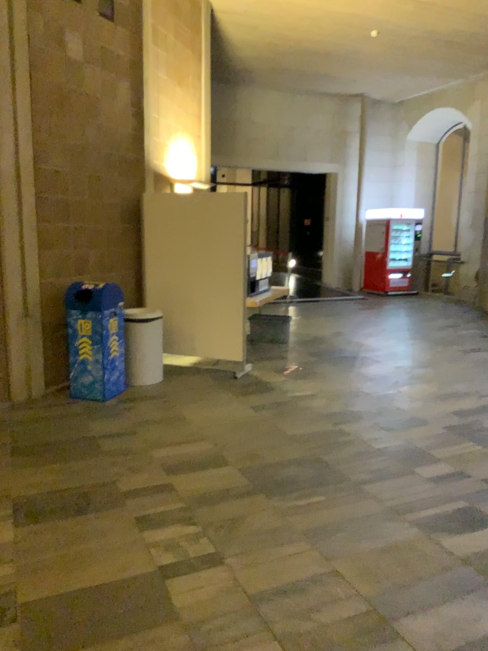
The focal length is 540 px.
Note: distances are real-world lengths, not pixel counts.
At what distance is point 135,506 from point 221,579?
0.81 metres

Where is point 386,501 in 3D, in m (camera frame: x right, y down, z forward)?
(0.83, 1.06, 3.15)

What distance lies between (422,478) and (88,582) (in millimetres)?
2103

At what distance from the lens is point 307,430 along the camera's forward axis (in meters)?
4.24

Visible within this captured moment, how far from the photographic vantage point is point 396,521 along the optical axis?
115 inches

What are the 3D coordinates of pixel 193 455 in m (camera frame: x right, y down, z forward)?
(-0.34, 0.94, 3.74)

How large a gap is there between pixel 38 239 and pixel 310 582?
3.71 metres

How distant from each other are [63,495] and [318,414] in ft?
7.22

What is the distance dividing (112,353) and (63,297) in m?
0.70

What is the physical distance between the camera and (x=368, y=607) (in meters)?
2.24

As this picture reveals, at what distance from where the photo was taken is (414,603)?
2.28 m

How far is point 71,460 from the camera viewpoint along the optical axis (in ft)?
11.9

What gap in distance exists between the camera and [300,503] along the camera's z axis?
3.11 m

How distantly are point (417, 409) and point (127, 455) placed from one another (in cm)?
246

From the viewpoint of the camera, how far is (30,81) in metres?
4.56

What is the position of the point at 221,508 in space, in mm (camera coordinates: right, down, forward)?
(-122, 1059, 3027)

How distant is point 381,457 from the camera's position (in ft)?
12.3

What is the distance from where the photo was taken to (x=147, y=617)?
218cm
